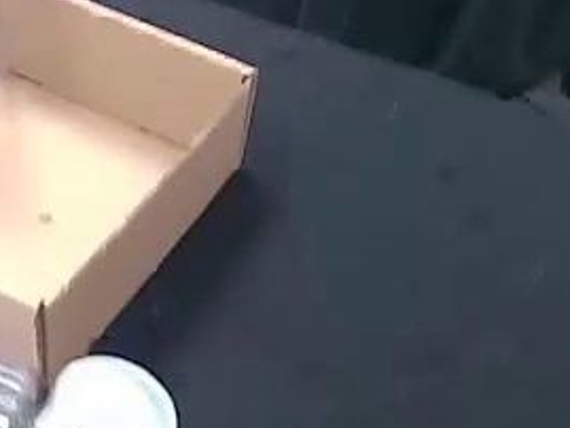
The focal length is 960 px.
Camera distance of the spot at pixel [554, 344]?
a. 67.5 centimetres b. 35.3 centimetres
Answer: b
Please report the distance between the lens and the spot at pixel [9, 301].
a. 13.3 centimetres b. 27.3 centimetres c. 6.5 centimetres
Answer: b
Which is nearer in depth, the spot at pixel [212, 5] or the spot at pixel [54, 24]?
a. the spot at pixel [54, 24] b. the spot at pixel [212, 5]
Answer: a
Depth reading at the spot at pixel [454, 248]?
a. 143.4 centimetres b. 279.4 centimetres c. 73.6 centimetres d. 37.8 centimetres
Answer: d
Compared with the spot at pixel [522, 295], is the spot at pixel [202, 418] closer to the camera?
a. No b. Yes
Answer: b
